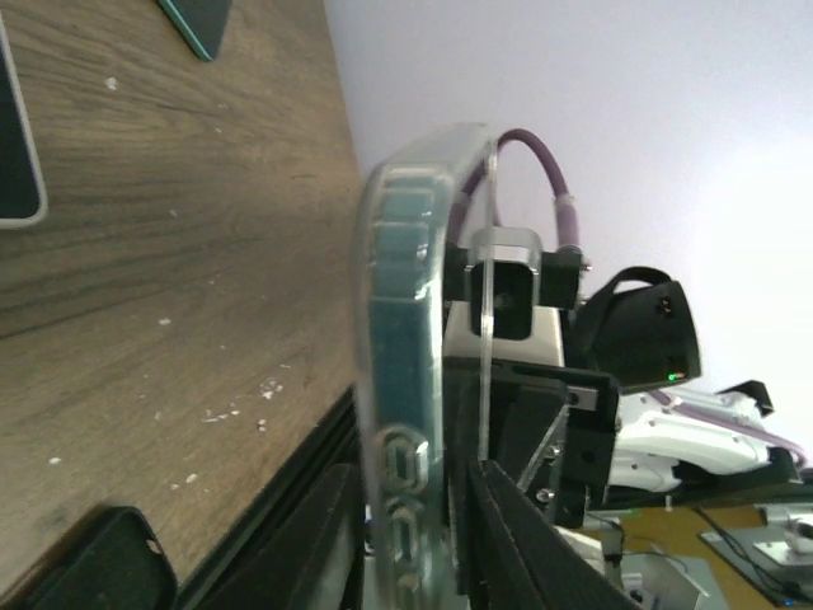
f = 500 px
### Which way and how far, horizontally and vertically, to line the fingers up with the phone at (198, 32) (mm)?
168mm left, then 106mm up.

### would 200mm of forward travel leave the gripper short of the phone at (198, 32)
Yes or no?
Yes.

